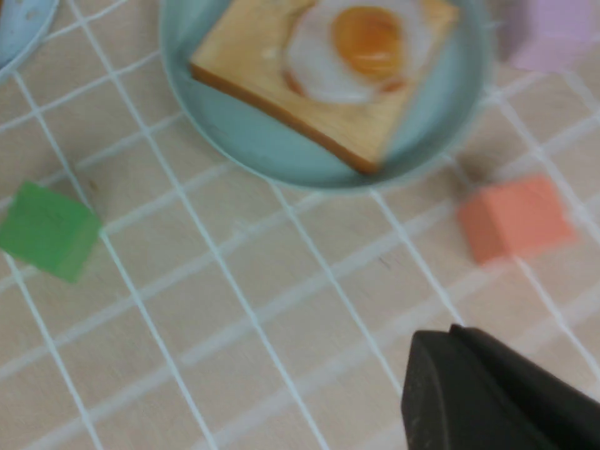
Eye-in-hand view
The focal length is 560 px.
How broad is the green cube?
Just about 4.6 cm.

